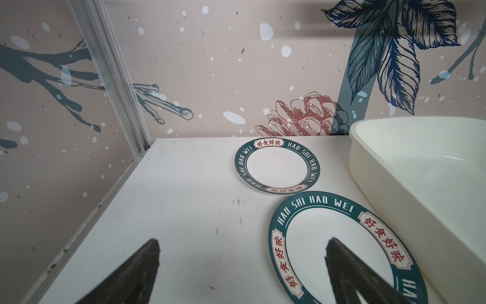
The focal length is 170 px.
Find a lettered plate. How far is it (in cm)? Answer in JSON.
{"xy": [276, 165], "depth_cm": 37.6}
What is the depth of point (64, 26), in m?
0.302
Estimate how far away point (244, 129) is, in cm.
49.1
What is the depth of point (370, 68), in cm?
41.8
